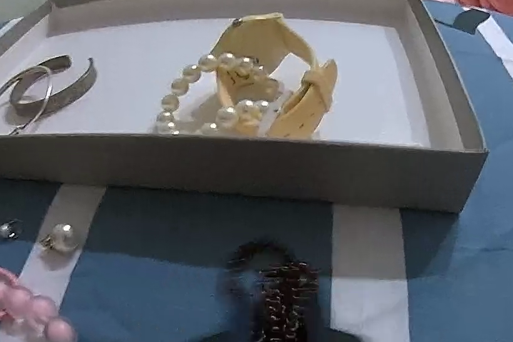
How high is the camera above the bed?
The camera is at 123 millimeters.

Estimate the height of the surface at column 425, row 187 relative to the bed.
Its height is 16 millimeters.

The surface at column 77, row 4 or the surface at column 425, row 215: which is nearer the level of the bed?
The surface at column 425, row 215 is lower.

